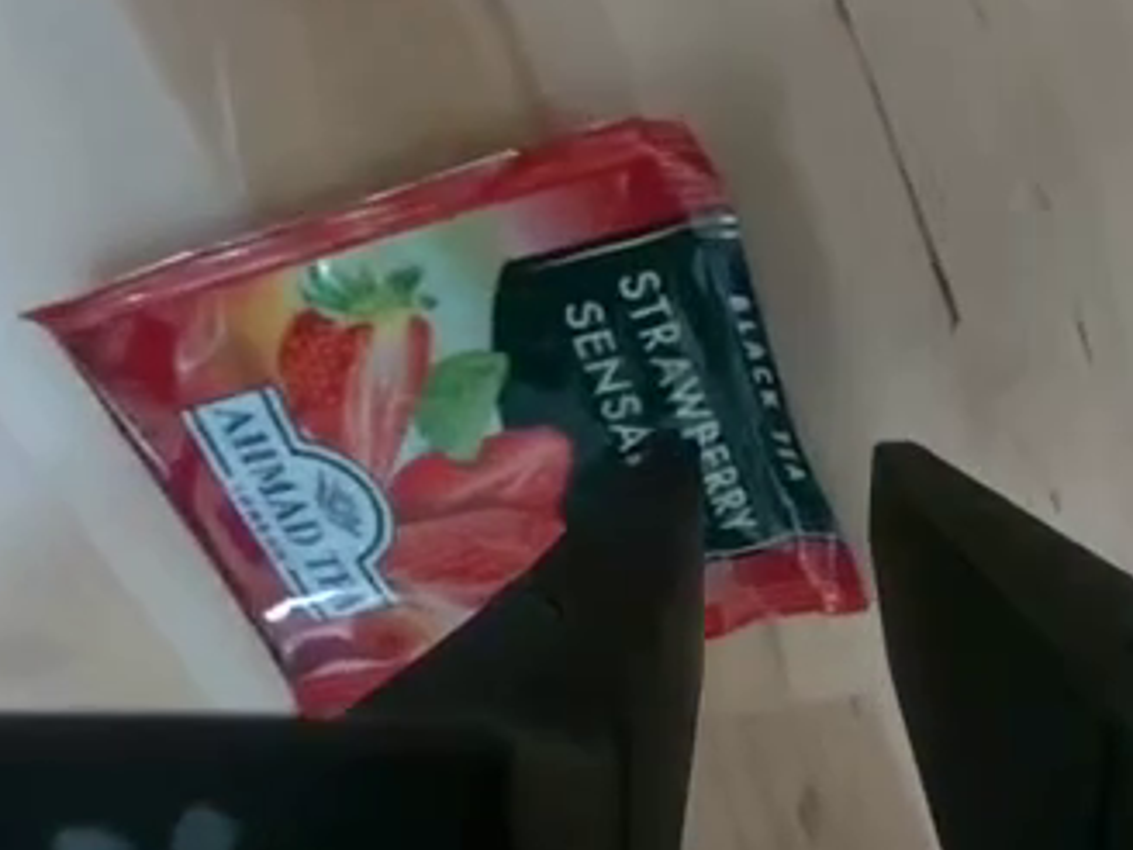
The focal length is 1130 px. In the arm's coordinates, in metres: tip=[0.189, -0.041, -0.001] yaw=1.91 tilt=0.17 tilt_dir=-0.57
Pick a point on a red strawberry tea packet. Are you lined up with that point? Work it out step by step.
Red strawberry tea packet: at (405, 367)
Where the gripper would land: (794, 419)
Offset right in the image ≈ -0.042 m
Offset up in the image ≈ 0.004 m
Image right, in the arm's axes = (cos(yaw), sin(yaw)) = (cos(1.91), sin(1.91)) = (-0.333, 0.943)
Image up, in the arm's axes = (-sin(yaw), cos(yaw)) = (-0.943, -0.333)
Move = offset right * image right + offset up * image up = -0.042 * (-0.333, 0.943) + 0.004 * (-0.943, -0.333) = (0.010, -0.041) m
Goal = tip + move = (0.189, -0.041) + (0.010, -0.041) = (0.199, -0.082) m
Distance to move = sqrt(0.010^2 + (-0.041)^2) = 0.042 m
Lined up (within 0.02 m)? 0.042 >= 0.02, so no
